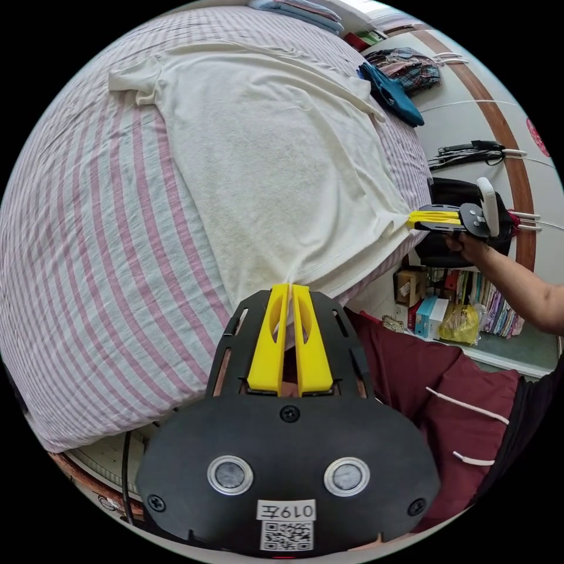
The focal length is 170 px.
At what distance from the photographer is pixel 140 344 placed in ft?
0.642

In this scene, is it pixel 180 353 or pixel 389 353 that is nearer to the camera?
pixel 180 353

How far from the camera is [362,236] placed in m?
0.357

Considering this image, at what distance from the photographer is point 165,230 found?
0.666 feet

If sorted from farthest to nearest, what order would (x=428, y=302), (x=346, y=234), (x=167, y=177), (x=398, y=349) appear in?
1. (x=428, y=302)
2. (x=398, y=349)
3. (x=346, y=234)
4. (x=167, y=177)

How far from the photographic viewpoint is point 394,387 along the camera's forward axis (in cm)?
36.7

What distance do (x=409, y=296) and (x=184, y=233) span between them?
2474 millimetres

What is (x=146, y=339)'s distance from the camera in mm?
201

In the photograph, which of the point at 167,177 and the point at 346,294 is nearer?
the point at 167,177

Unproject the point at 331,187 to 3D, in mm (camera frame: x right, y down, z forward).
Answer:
(101, -218, 318)

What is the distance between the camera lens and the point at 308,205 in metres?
0.297

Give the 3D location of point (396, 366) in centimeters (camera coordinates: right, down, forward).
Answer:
(32.8, 23.5, 38.6)

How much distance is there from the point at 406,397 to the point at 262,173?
64.1 centimetres

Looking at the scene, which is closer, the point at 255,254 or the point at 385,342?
the point at 255,254

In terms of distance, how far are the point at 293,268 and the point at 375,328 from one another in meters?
0.418

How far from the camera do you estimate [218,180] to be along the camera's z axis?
219 millimetres

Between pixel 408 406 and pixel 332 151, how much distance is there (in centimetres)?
70.0

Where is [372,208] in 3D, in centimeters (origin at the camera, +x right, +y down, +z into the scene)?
(23.6, -21.1, 38.1)

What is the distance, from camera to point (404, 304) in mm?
1992

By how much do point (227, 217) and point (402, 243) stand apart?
54.5cm

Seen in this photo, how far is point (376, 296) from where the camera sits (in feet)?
6.039

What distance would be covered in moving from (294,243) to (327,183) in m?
0.168

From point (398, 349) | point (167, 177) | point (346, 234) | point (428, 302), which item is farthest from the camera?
point (428, 302)
